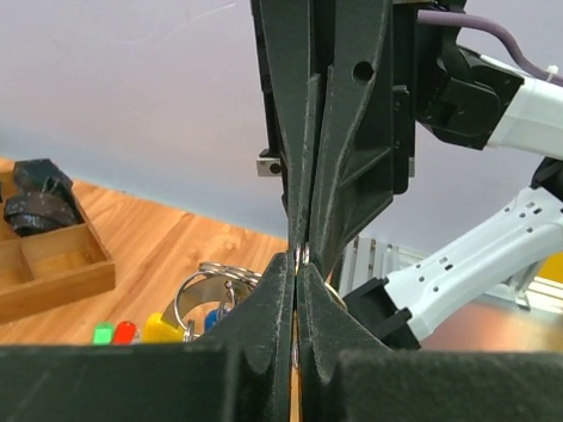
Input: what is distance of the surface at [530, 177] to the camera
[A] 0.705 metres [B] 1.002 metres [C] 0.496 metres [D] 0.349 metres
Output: A
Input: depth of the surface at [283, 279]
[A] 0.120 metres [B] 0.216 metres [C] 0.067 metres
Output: A
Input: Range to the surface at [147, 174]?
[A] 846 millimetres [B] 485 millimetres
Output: A
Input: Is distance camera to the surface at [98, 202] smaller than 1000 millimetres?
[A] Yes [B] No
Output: A
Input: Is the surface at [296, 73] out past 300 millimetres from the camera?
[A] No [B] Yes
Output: A
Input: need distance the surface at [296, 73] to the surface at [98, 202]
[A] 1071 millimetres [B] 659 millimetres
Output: B
